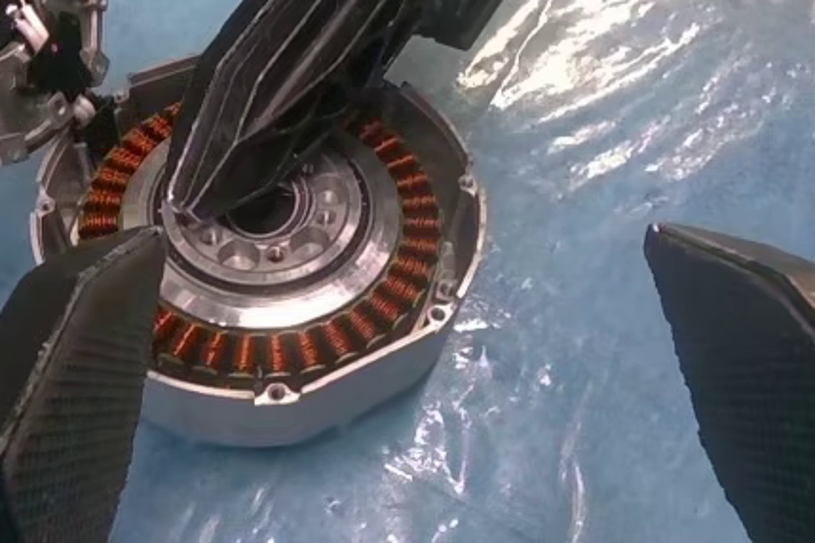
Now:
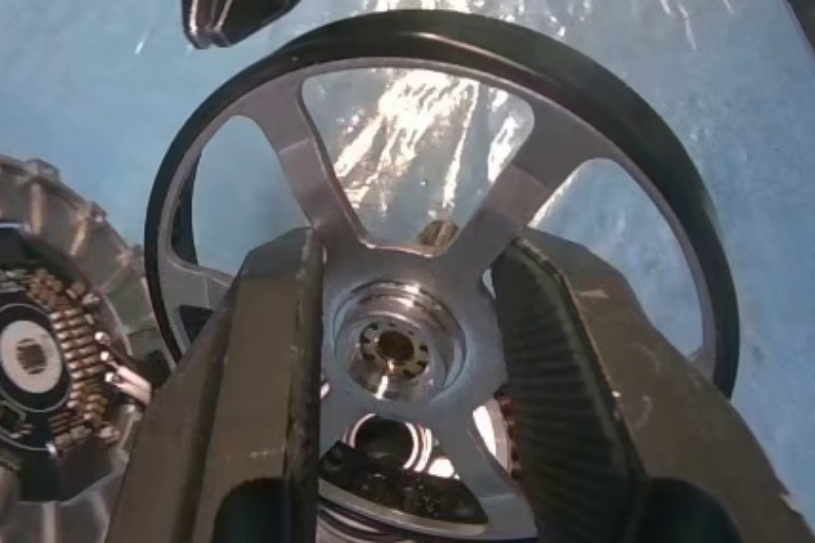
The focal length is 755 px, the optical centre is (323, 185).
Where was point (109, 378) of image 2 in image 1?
[9, 9]
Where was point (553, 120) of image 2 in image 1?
moved
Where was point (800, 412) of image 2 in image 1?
hidden
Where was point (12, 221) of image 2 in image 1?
out of view
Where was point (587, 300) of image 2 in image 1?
on the gripper
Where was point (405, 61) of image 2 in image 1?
moved
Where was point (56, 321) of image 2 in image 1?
out of view
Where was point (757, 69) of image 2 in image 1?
out of view
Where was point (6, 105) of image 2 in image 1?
out of view
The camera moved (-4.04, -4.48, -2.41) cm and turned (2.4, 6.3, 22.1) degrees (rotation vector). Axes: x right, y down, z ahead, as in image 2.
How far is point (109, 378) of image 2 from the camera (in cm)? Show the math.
Same point in image 1: (9, 9)
Lens distortion: small
Without the rotation = (9, 9) rotated by (-2.4, -6.3, -22.1) degrees = (-130, 186)
Shift in x = -130 − 109 = -239 px
Pixels from centre = -130 − 323 = -453 px
Depth = (focal length × move right − pixels from centre × move ahead) / shift = (755 × (-4.04) − (-453) × (-2.41)) / (-239) = (-3050.2 − 1091.73) / (-239) = -4141.93 / (-239) = 17.3 cm
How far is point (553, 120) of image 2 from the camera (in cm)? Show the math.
Same point in image 1: it moved, so can't triangulate
Depth ≈ 9.2 cm
